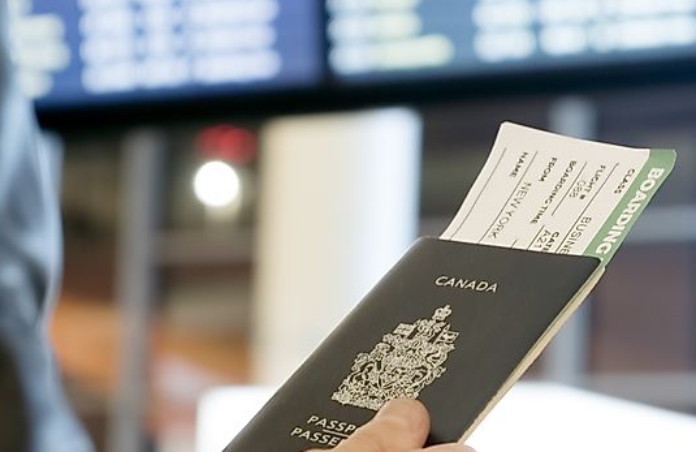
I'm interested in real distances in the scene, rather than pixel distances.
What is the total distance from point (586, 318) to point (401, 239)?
2.94 m

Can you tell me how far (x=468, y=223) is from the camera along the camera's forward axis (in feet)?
2.79

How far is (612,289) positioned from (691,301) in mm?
324

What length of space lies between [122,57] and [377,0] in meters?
0.35

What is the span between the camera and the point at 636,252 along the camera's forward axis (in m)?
6.59

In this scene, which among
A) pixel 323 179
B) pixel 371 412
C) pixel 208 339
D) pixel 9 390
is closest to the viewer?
pixel 9 390

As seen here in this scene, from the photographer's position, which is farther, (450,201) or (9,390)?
(450,201)

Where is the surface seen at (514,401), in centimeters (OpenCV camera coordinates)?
(20, 21, 202)

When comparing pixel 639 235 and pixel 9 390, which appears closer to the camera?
pixel 9 390

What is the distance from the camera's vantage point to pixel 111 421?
7.38 metres

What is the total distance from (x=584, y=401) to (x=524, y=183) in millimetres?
1266

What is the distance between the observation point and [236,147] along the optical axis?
748 cm

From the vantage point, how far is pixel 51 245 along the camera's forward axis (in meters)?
0.59

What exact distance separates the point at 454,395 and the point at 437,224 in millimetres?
6018

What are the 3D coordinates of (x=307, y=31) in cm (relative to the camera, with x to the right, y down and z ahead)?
(-5, -24, 202)

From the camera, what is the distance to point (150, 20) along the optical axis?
6.94 ft

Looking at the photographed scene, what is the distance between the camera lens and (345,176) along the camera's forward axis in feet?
12.2

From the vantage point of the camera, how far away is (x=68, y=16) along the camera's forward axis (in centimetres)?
218

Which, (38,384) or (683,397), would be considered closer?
(38,384)

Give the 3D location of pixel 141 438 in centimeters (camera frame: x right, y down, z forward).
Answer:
(-91, 93, 725)

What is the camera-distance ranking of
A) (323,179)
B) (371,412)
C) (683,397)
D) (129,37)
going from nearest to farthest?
(371,412)
(129,37)
(323,179)
(683,397)

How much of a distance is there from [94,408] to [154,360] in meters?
0.40

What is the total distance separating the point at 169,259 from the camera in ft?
24.8
